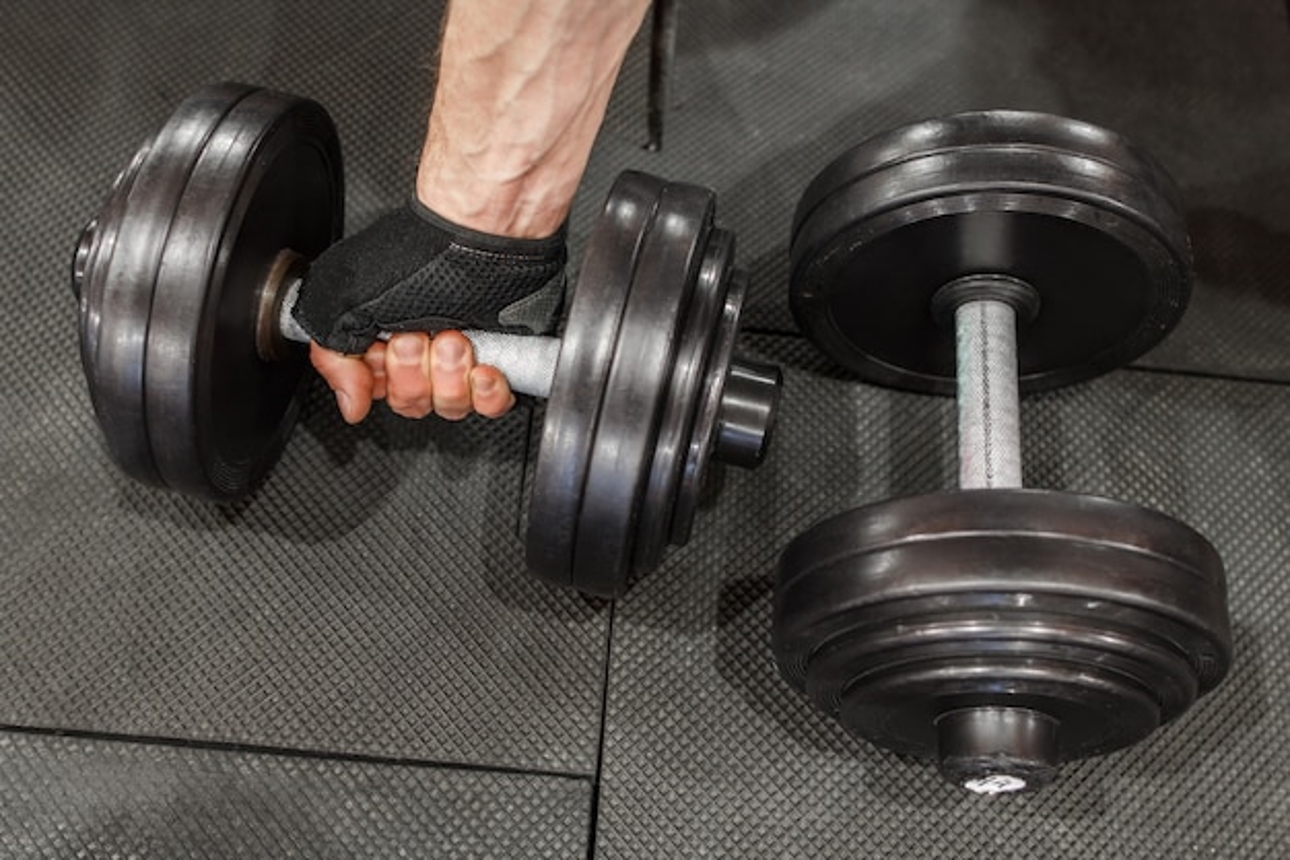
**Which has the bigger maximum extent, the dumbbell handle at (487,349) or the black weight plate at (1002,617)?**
black weight plate

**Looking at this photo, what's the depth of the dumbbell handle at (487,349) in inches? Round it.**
34

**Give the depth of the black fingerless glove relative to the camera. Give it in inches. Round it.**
33

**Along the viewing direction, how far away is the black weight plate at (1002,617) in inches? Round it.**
30

